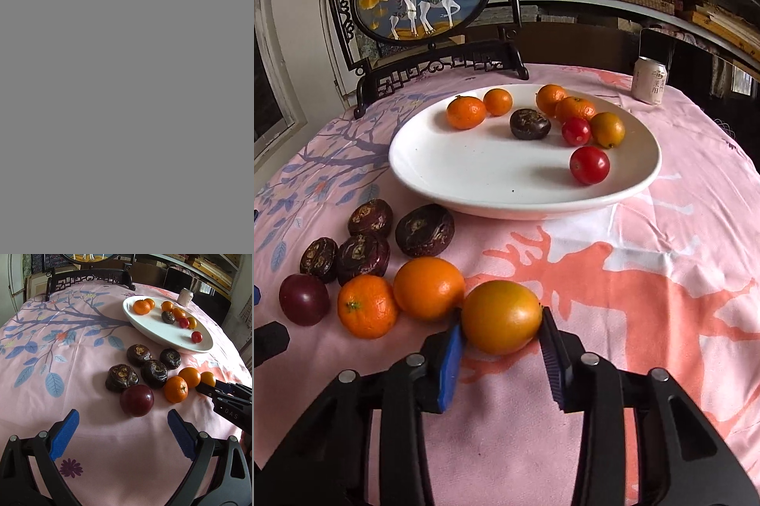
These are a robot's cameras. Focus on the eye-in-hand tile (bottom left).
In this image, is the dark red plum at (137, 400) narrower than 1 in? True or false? false
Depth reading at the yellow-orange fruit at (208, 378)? 6.6 in
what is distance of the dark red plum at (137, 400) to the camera 4.8 in
